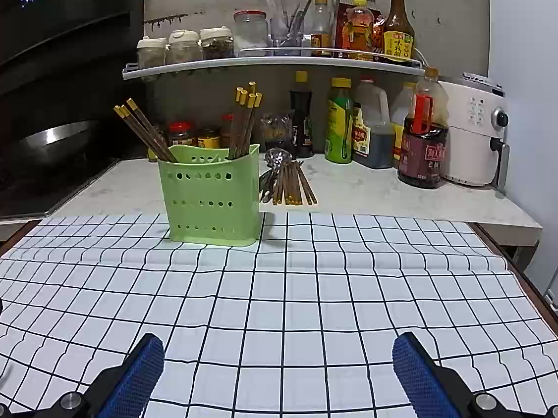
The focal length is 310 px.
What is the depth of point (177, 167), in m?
0.388
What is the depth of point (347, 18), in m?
0.602
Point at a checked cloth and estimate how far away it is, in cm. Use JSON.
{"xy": [273, 311], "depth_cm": 33.2}
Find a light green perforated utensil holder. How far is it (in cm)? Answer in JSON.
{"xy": [213, 197], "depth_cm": 40.7}
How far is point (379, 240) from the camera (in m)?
0.459
